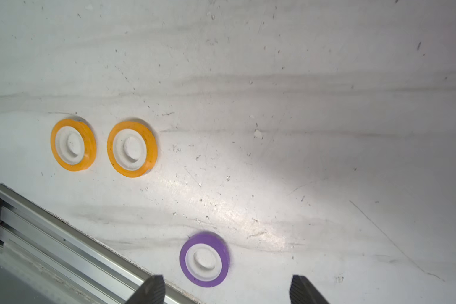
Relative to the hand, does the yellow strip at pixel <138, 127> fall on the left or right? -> left
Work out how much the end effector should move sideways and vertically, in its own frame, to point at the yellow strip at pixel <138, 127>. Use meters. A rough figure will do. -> left by 0.09 m, then up by 0.04 m
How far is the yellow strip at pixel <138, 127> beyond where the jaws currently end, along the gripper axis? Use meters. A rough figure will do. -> about 0.13 m
